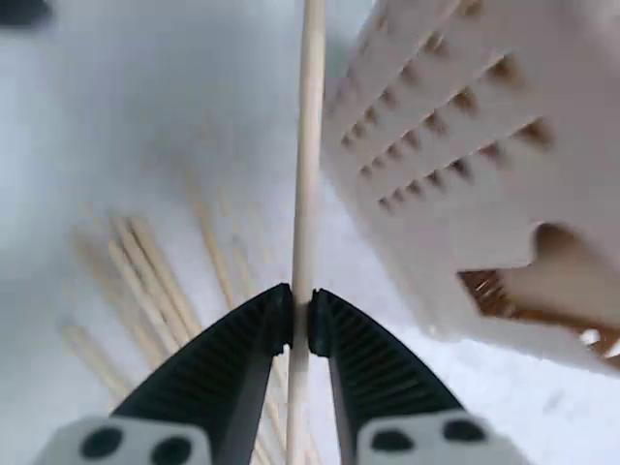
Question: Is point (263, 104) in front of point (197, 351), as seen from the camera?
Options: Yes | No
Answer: No

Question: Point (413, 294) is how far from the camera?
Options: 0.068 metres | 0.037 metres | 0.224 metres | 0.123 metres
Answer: 0.224 metres

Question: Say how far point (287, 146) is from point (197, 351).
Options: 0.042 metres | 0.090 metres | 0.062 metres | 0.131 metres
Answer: 0.131 metres

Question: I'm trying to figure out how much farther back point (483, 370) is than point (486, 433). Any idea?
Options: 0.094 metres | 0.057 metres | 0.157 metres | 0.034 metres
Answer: 0.157 metres

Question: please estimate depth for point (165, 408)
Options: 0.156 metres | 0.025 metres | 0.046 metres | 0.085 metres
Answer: 0.085 metres

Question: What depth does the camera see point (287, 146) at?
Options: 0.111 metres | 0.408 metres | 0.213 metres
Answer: 0.213 metres

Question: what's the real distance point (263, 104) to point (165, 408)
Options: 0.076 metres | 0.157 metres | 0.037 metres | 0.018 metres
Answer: 0.157 metres

